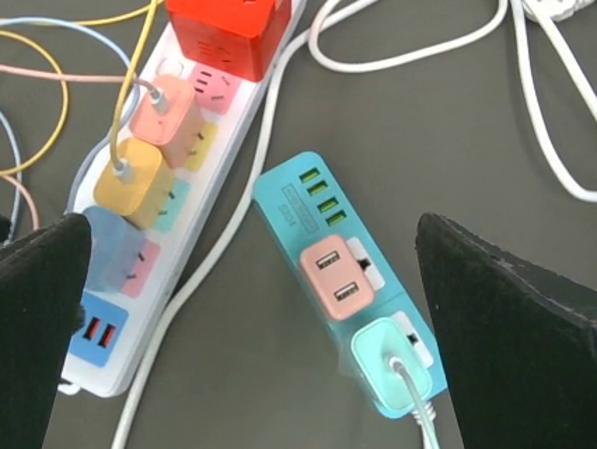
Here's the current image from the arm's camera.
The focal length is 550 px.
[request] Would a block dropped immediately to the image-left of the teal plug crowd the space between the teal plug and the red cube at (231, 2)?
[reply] yes
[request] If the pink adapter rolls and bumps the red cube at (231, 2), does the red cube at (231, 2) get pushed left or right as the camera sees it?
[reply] left
